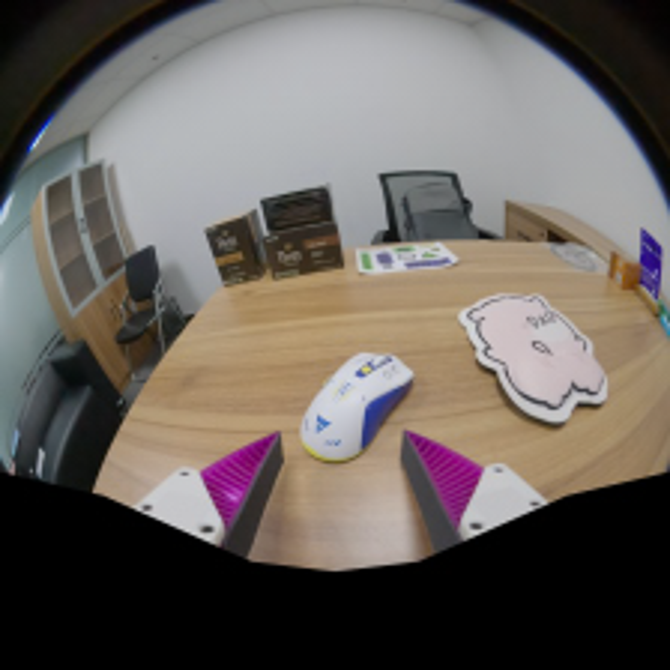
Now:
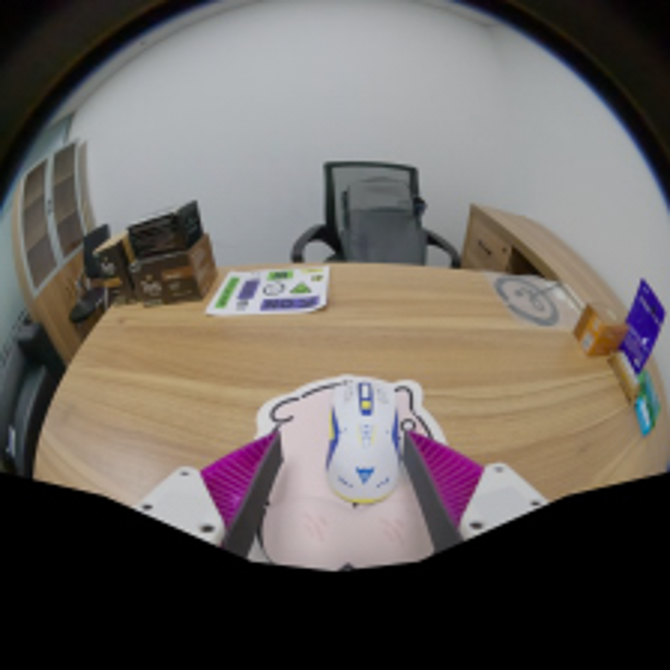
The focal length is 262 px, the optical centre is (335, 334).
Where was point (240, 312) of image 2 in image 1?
[390, 270]
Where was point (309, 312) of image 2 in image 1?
[446, 267]
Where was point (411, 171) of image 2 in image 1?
[452, 177]
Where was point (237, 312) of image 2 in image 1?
[387, 271]
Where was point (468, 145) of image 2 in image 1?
[490, 148]
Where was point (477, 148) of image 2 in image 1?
[498, 150]
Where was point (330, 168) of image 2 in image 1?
[384, 179]
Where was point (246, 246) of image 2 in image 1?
hidden
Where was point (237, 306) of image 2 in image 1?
[384, 267]
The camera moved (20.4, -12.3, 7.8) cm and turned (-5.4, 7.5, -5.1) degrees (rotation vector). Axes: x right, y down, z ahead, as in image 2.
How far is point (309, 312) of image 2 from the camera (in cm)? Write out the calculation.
Same point in image 1: (446, 267)
Lens distortion: too large to triangulate
Depth ~ 39.4 cm
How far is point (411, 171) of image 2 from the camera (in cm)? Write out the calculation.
Same point in image 1: (452, 177)
Lens distortion: too large to triangulate
Depth ~ 101.5 cm
